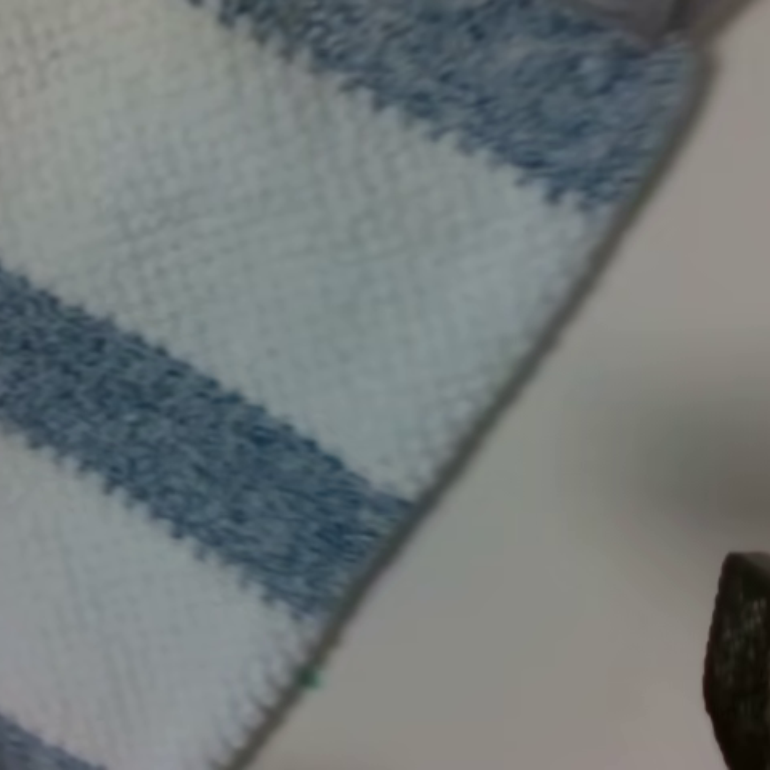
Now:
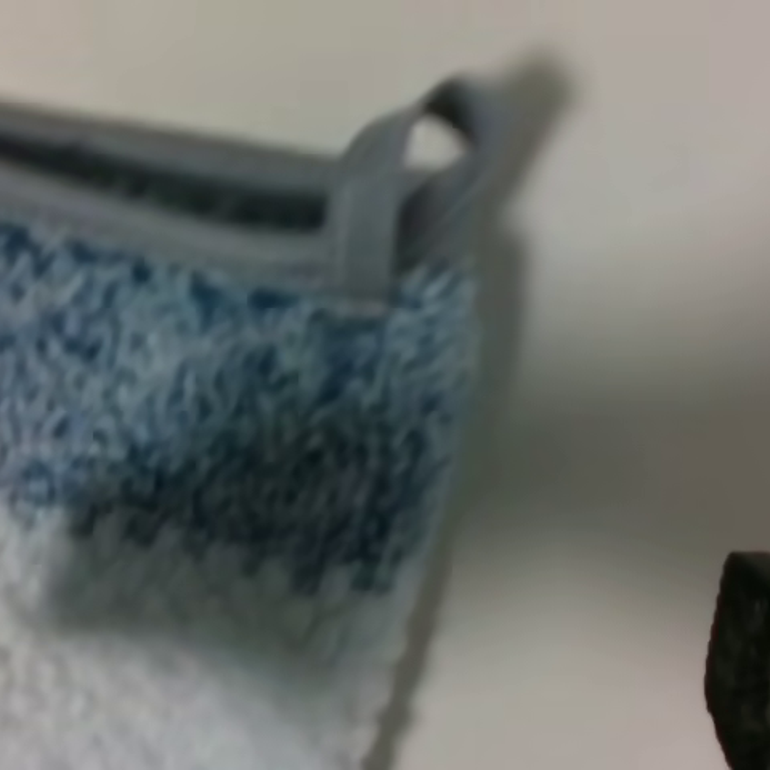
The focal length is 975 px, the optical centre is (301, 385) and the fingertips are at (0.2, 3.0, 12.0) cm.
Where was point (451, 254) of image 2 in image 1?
[693, 33]
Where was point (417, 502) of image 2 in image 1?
[627, 169]
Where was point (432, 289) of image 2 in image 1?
[680, 44]
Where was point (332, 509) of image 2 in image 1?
[580, 158]
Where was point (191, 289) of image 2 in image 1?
[551, 12]
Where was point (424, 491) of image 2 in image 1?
[632, 165]
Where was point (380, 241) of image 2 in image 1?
[666, 7]
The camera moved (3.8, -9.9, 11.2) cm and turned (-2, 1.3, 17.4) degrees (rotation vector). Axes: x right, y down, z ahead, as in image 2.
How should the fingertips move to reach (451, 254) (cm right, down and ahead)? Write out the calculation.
In image 1: (693, 33)
Lens distortion: small
With the camera's turn undone = (693, 33) rotated by (2, -1.3, -17.4) degrees = (545, -102)
Shift in y = -102 - 254 = -356 px
Pixels from centre = -102 - 385 = -487 px
Depth = (focal length × move down - pixels from centre × move ahead) / shift = (975 × (-9.9) - (-487) × 11.2) / (-356) = (-9652.5 - (-5454.4)) / (-356) = -4198.1 / (-356) = 11.8 cm
Right of the camera = (x - centre x) × depth / focal length = (451 - 301) × 11.8 / 975 = 1.8 cm
Down from the camera = (y - centre y) × depth / focal length = (254 - 385) × 11.8 / 975 = -1.6 cm
Offset = (right, down, depth) - fingertips = (1.8, -1.6, 11.8) - (0.2, 3.0, 12.0) = (1.6, -4.6, -0.2) cm
Is that point where the fingertips would close? no
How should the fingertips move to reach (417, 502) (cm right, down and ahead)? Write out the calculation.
In image 1: (627, 169)
Lens distortion: small
With the camera's turn undone = (627, 169) rotated by (2, -1.3, -17.4) degrees = (521, 50)
Shift in y = 50 - 502 = -452 px
Pixels from centre = 50 - 385 = -335 px
Depth = (focal length × move down - pixels from centre × move ahead) / shift = (975 × (-9.9) - (-335) × 11.2) / (-452) = (-9652.5 - (-3752)) / (-452) = -5900.5 / (-452) = 13.1 cm
Right of the camera = (x - centre x) × depth / focal length = (417 - 301) × 13.1 / 975 = 1.6 cm
Down from the camera = (y - centre y) × depth / focal length = (502 - 385) × 13.1 / 975 = 1.6 cm
Offset = (right, down, depth) - fingertips = (1.6, 1.6, 13.1) - (0.2, 3.0, 12.0) = (1.4, -1.4, 1.1) cm
Is that point where the fingertips would close? no
